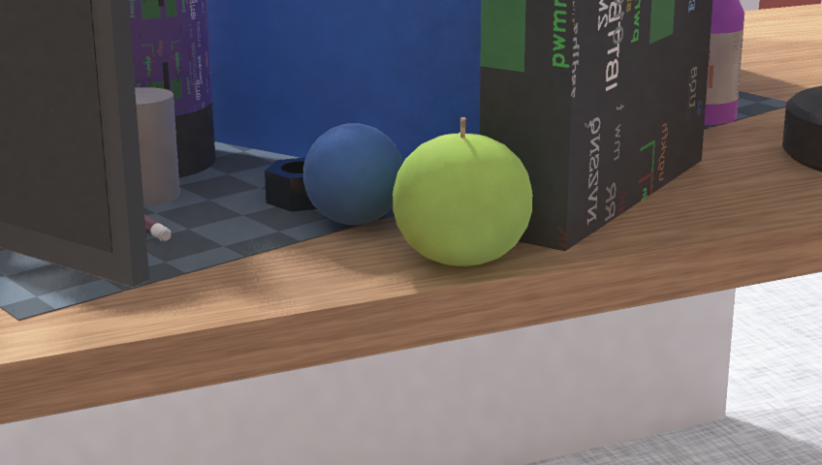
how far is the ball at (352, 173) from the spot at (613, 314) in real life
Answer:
107.1 centimetres
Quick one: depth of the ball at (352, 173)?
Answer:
73.6 centimetres
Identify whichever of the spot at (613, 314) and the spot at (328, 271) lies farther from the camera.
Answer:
The spot at (613, 314)
